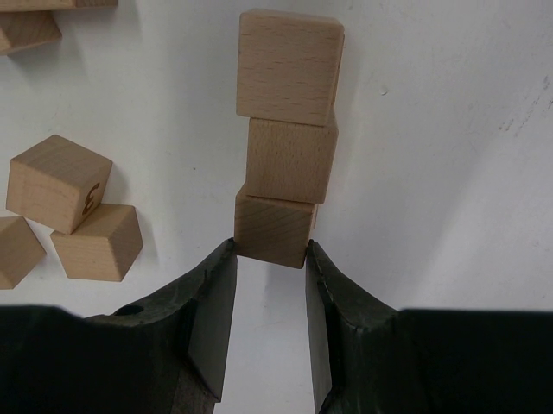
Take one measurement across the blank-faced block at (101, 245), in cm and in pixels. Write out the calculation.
Physical span ≈ 3.6 cm
Edge pixels: (89, 216), (116, 280)
Apparent span = √((116 - 89)² + (280 - 216)²) = 69 px
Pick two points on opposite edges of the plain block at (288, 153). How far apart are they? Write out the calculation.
Physical span ≈ 2.9 cm
Edge pixels: (248, 151), (333, 157)
Apparent span = √((333 - 248)² + (157 - 151)²) = 85 px
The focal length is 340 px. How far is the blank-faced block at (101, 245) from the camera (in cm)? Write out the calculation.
Distance from the camera = focal length × physical span / apparent span = 340 × 3.6 / 69 = 17.7 cm
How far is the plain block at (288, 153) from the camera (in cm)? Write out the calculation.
Distance from the camera = focal length × physical span / apparent span = 340 × 2.9 / 85 = 11.6 cm
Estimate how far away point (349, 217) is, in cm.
18.1
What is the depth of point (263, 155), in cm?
11.8
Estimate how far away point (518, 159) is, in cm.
15.8
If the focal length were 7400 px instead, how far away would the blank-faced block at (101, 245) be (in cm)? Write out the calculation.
Distance from the camera = focal length × physical span / apparent span = 7400 × 3.6 / 69 = 386.1 cm
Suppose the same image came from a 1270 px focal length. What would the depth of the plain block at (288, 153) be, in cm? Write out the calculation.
Distance from the camera = focal length × physical span / apparent span = 1270 × 2.9 / 85 = 43.3 cm
